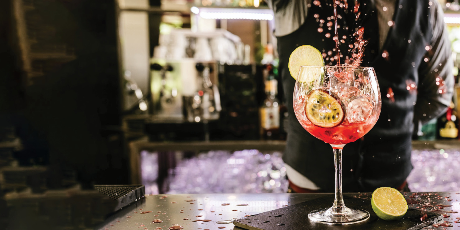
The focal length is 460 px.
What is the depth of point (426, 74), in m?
0.965
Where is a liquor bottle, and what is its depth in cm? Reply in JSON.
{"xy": [270, 107], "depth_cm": 162.7}
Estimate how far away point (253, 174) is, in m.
1.526
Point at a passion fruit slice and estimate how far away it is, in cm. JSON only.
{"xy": [324, 109], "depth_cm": 67.5}
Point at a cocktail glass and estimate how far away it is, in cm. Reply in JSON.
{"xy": [337, 121], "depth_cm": 67.7}
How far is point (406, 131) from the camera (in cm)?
94.4
